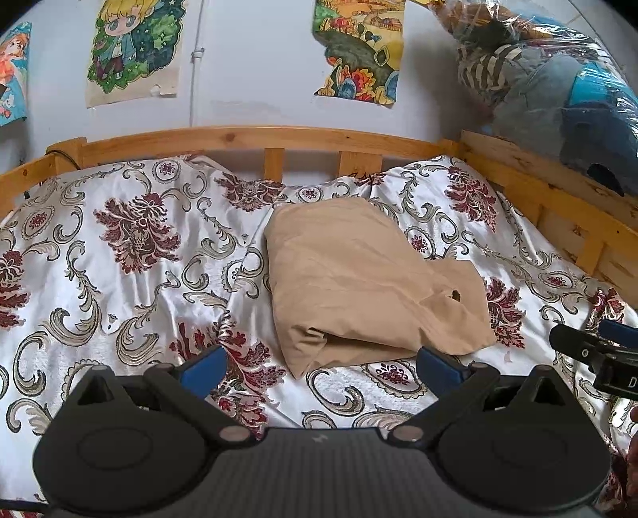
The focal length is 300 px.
Input: Tell me how far into the scene the wooden-railed bed near 255,138 sits, measured from the camera.
Output: 63.8cm
Input: how far away is the spot at pixel 449,40 from the camera in this shot
Output: 64.5cm
Input: Which is nearer in depth, the spot at pixel 162,140 or the spot at pixel 361,176?
Output: the spot at pixel 162,140
Input: Distance to the spot at pixel 431,78 exceeds distance to the spot at pixel 198,227 by how much?
Output: 19.9cm
Input: How far is the spot at pixel 431,230 from me, looking through this camera?
Output: 57.3cm
Input: Straight-line distance, the spot at pixel 162,140 to the wooden-railed bed near 255,138?
Output: 23.0cm
